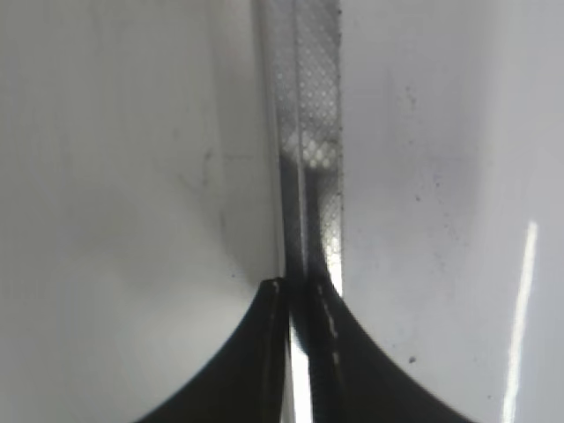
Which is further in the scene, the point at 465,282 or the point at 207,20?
the point at 465,282

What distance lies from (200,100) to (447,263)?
81mm

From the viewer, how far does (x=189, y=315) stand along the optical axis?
0.13 m

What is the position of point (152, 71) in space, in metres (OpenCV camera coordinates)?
(-0.031, -0.030, 0.105)

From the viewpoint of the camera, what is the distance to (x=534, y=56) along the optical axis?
11.3cm

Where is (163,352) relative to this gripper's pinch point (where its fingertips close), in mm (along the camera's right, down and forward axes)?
(-37, 14, 8)

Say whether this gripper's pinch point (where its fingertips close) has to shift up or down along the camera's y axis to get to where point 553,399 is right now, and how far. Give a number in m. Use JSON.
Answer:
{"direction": "down", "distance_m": 0.038}

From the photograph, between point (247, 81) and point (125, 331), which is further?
point (125, 331)

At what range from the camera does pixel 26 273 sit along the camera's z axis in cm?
11.7

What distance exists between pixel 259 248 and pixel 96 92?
0.06 meters

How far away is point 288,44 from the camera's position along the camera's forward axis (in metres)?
0.10

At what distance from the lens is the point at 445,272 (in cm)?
12.5

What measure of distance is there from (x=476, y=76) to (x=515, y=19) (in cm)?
1.6

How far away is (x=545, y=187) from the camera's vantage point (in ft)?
0.41

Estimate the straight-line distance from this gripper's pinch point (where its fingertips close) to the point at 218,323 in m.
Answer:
0.02

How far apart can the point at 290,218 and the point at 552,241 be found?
0.265 feet

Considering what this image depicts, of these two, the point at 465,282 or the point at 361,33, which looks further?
the point at 465,282

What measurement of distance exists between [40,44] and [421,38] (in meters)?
0.09

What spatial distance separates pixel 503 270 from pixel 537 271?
1.2cm

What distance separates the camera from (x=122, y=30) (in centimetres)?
10.2

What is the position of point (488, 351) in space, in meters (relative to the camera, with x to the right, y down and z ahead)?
(0.065, 0.048, 0.137)

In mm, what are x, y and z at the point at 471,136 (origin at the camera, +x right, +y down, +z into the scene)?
(51, -16, 117)

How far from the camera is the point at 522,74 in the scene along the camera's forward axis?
11.4cm

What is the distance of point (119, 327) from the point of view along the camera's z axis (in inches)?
4.91

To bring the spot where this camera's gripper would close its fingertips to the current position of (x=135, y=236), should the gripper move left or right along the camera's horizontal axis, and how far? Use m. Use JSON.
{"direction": "left", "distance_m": 0.042}
